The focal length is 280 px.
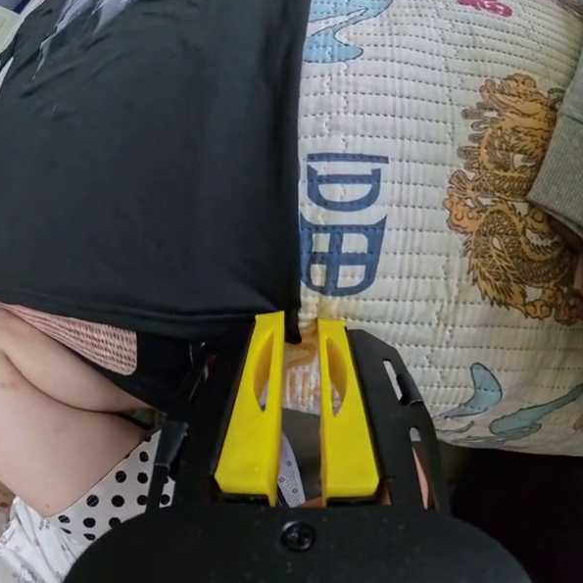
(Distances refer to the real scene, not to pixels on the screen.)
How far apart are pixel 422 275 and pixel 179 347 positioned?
204mm

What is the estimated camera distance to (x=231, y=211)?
0.20 meters

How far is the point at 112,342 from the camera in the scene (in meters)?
0.25

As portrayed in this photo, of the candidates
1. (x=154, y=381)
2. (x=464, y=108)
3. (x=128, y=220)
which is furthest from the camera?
(x=154, y=381)

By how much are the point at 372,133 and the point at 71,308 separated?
12.40 inches

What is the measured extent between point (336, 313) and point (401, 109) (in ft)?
0.54

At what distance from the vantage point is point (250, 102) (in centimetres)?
18.7

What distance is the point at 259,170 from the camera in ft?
0.63

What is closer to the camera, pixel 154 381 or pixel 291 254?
pixel 291 254

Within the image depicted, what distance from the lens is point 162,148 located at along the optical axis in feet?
0.65

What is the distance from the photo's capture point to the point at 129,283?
0.21 m

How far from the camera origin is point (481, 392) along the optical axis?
0.601ft

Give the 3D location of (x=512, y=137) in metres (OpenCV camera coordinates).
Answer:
(0.168, -0.126, 0.156)

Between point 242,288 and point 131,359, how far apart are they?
154 millimetres

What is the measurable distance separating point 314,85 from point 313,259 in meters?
0.14

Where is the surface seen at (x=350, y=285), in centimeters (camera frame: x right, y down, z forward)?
(4.3, -0.5, 19.9)

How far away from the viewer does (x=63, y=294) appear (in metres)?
0.23

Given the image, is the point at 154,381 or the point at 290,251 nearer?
the point at 290,251

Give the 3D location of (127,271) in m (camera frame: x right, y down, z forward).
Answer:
(-0.137, -0.019, 0.211)

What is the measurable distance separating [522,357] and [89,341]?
42.8 cm

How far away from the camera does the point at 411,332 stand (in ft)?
0.64

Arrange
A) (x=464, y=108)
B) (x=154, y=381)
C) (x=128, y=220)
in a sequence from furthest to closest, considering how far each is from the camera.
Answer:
(x=154, y=381)
(x=128, y=220)
(x=464, y=108)

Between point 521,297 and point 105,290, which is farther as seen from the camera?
point 105,290
